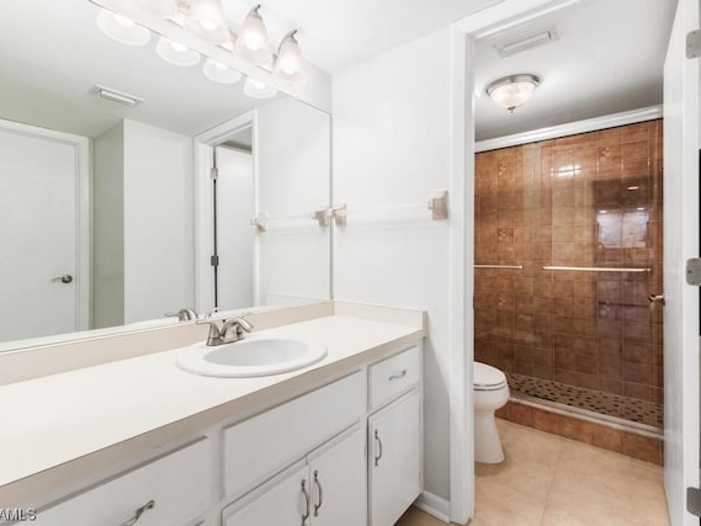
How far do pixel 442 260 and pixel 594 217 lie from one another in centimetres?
160

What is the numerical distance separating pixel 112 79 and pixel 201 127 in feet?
1.02

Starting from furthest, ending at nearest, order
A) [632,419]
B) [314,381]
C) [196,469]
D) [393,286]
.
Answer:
[632,419], [393,286], [314,381], [196,469]

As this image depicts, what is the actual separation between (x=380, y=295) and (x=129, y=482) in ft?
4.03

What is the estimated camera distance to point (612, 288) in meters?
2.37

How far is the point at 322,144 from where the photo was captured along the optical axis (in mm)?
1865

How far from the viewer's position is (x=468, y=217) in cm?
148

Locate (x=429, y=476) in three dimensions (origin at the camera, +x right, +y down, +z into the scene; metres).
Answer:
(0.35, 0.95, 1.57)

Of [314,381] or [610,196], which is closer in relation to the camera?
[314,381]

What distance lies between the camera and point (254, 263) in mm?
1610

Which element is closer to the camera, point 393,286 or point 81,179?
point 81,179

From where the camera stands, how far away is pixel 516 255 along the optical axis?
276 cm

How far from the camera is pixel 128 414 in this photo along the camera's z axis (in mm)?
727

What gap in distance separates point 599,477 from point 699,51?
192 cm

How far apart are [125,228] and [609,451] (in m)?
2.74

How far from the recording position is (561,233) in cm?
256

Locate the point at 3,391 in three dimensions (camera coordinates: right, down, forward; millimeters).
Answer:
(-863, 318, 870)

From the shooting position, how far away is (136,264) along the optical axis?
1217mm

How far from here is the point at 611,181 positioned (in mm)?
2355

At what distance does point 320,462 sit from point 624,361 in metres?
2.27

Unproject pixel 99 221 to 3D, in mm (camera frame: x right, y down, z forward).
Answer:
(-798, -133, 1113)

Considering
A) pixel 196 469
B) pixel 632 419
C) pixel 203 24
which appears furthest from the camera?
pixel 632 419

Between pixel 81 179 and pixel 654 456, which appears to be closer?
pixel 81 179
